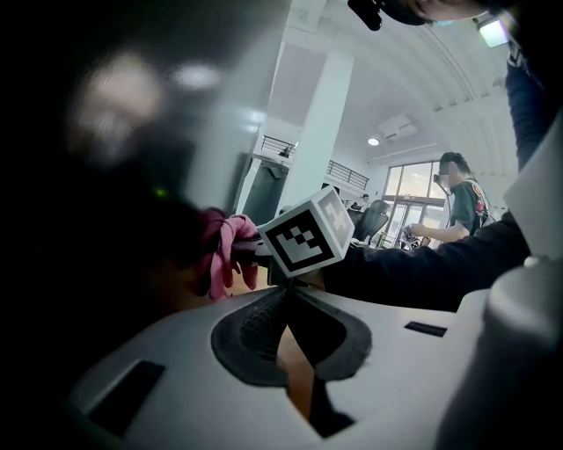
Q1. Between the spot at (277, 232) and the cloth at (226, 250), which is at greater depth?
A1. the cloth at (226, 250)

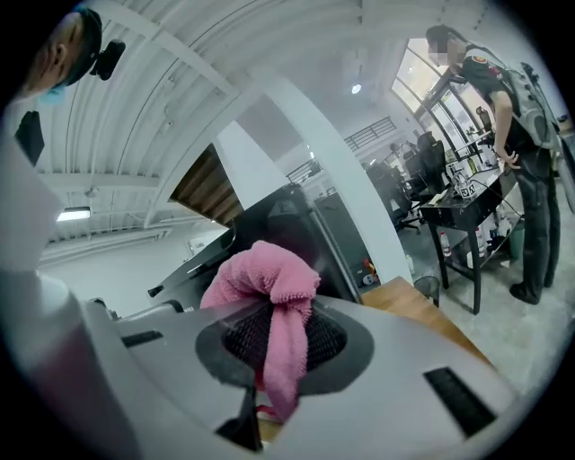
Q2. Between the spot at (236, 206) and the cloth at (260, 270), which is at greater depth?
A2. the spot at (236, 206)

